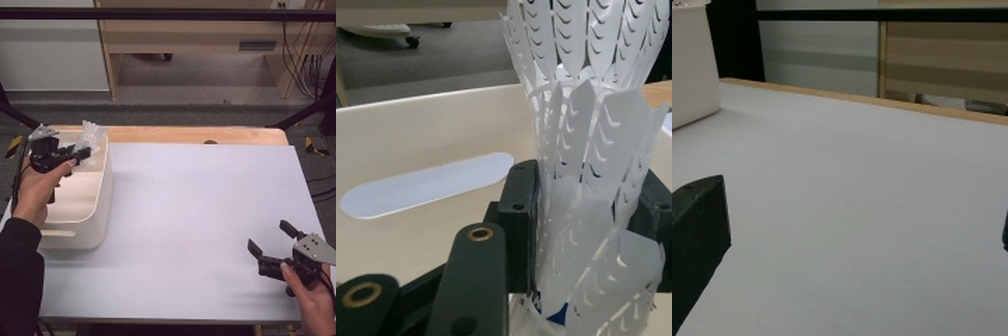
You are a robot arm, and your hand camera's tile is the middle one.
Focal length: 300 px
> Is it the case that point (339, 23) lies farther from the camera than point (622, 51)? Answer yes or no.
Yes.
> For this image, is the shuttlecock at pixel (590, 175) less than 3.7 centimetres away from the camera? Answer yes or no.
No.
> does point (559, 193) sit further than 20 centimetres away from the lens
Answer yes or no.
No.
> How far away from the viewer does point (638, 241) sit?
7.0 centimetres.
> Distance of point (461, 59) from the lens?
166.4 centimetres.
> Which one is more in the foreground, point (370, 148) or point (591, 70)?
Point (591, 70).
